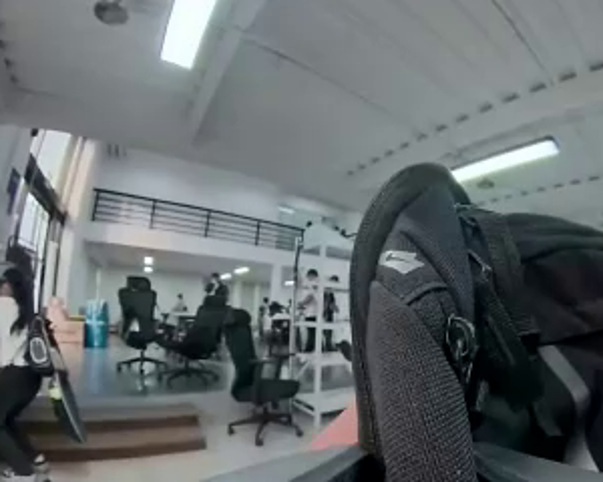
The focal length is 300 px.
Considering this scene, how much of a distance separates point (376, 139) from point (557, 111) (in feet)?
5.547

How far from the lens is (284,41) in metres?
2.003

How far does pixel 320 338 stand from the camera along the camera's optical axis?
2820mm

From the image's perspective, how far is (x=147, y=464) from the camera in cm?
190.2

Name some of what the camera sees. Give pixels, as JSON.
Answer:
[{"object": "bag", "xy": [593, 308]}]

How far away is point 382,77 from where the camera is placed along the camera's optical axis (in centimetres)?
217.2

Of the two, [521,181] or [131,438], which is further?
[521,181]

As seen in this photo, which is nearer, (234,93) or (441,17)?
(441,17)

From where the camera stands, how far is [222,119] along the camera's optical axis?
300.3cm

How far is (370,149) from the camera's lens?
319.4 cm

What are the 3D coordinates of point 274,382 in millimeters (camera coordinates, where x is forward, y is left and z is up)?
(2611, 293, -1250)

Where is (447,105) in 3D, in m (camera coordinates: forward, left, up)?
(2.281, -1.128, 1.178)

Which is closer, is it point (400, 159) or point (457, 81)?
point (457, 81)

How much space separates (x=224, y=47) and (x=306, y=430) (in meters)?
3.051

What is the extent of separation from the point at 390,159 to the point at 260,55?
1704 millimetres

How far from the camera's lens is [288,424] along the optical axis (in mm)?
2512

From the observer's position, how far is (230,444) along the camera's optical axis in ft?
7.434

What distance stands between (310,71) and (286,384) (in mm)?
2609
